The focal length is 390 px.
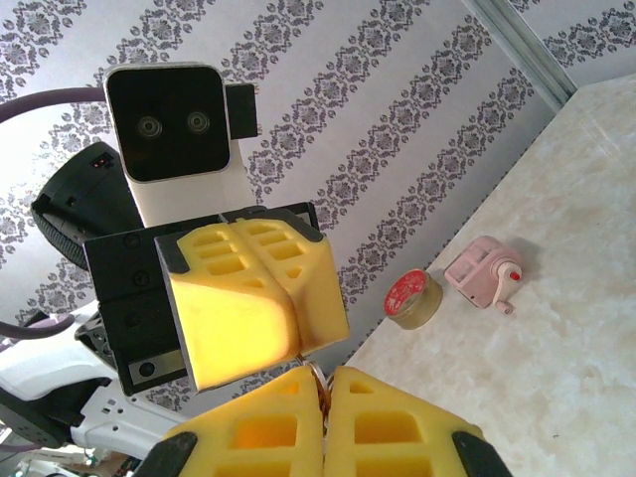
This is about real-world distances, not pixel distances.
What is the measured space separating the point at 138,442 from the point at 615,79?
34.20 inches

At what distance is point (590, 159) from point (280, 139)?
0.49 m

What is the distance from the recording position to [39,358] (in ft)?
1.11

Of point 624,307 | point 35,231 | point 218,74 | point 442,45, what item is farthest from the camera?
point 442,45

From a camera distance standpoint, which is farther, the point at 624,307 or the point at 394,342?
the point at 394,342

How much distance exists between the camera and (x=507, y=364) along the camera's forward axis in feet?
1.46

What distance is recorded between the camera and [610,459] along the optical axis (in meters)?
0.31

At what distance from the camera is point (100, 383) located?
0.44m

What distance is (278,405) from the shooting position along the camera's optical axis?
73mm

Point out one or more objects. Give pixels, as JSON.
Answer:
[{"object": "thin metal ring", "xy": [316, 376]}]

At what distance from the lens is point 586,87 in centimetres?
68.9

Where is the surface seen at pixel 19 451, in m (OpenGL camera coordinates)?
(-0.376, -0.263, -0.487)

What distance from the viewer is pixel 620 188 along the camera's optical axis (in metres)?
0.48

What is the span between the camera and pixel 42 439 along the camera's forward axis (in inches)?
16.10

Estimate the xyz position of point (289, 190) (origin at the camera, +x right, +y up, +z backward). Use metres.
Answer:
(-0.052, 0.096, -0.721)

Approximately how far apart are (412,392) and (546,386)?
0.617ft

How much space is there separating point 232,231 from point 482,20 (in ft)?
2.57

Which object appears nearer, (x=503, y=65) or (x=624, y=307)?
(x=624, y=307)
